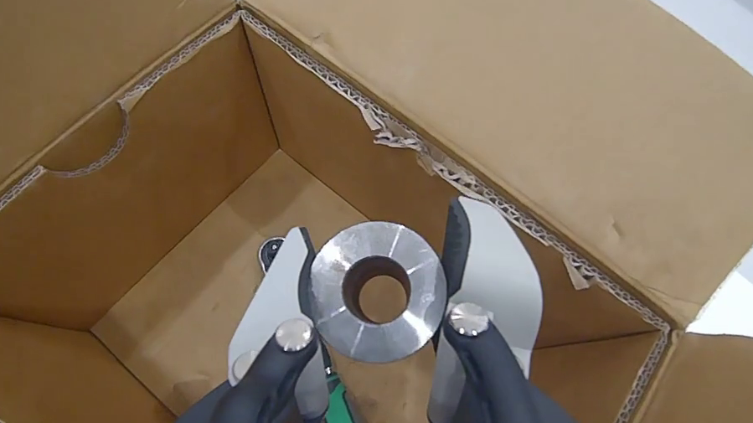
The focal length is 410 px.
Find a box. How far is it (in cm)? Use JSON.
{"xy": [94, 135], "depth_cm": 21.4}
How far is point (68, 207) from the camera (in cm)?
22.6
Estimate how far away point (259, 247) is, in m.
0.340
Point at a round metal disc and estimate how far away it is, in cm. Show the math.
Position in the image: (362, 251)
Edges: (377, 222), (377, 363)
Span in pixels = 363 - 222 = 141 px
Actual span ≈ 3.8 cm
Depth = focal length · actual span / span in pixels = 410 · 3.8 / 141 = 11.0 cm
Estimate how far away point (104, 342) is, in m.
0.309
